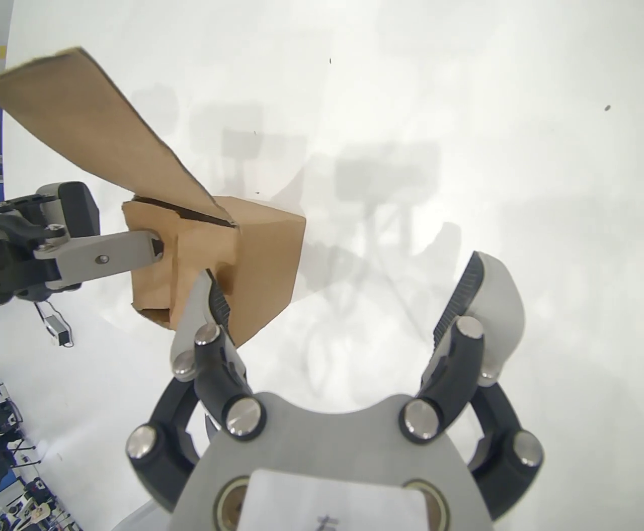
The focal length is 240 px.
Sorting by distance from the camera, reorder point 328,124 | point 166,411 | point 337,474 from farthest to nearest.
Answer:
1. point 328,124
2. point 166,411
3. point 337,474

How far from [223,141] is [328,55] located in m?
0.107

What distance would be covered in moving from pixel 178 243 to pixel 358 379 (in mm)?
175

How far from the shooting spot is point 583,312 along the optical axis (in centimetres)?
14.6

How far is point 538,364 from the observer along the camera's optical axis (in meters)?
0.160

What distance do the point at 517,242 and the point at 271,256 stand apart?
15.7 centimetres

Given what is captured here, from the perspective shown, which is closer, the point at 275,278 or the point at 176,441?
the point at 176,441

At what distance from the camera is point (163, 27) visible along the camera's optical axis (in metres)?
0.204

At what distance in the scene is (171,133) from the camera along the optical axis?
0.219 m

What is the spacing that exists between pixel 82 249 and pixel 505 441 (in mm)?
187

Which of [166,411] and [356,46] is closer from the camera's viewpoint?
[166,411]

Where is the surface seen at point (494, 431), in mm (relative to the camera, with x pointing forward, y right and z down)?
(68, 48, 54)

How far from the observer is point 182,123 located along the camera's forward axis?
21.3cm

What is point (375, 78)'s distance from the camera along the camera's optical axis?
160 mm

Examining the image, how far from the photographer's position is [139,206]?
13.5 cm

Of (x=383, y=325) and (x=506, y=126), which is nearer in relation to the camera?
(x=506, y=126)

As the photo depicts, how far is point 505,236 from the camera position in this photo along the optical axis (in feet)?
0.503

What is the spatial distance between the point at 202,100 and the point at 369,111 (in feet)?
0.493

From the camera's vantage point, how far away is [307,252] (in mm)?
197

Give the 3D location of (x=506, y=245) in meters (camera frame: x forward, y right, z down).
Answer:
(0.154, 0.112, -0.003)

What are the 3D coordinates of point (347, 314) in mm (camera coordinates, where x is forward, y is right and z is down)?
(196, 14, 51)

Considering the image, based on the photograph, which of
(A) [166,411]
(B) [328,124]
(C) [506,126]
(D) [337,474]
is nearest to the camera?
(D) [337,474]

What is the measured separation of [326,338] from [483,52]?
0.228 meters
